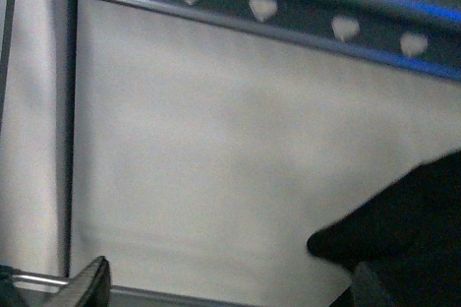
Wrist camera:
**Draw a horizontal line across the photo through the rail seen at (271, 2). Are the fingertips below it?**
yes

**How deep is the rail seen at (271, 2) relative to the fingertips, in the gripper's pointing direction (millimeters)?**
246

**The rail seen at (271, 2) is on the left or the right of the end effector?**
right

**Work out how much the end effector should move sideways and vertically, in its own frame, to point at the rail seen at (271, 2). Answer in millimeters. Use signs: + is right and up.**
[49, 49]

